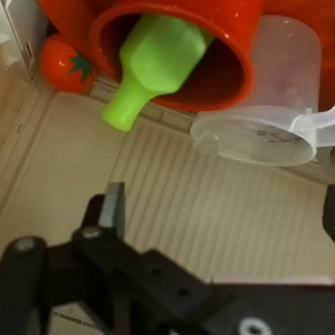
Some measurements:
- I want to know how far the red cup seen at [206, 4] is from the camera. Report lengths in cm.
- It's roughly 15 cm from the lens.
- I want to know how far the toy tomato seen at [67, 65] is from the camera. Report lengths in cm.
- It's roughly 34 cm from the lens.
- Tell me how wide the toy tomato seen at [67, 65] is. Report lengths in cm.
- Looks like 6 cm.
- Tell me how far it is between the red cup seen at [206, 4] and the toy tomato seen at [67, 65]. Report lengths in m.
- roughly 0.22 m
